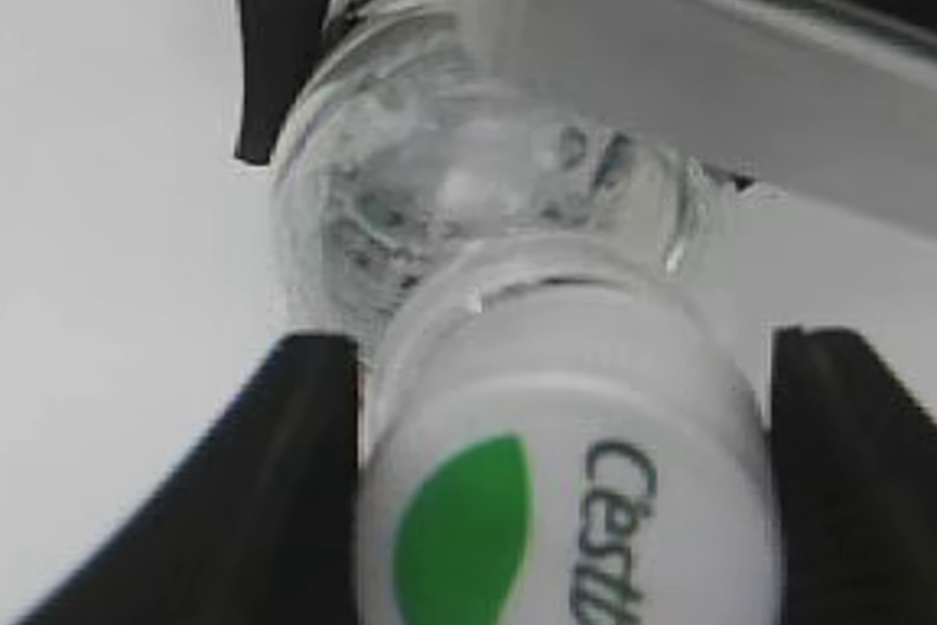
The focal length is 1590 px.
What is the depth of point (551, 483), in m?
0.108
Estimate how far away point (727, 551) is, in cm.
10.9
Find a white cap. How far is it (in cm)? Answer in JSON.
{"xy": [567, 538], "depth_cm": 10.8}
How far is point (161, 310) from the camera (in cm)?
29.3
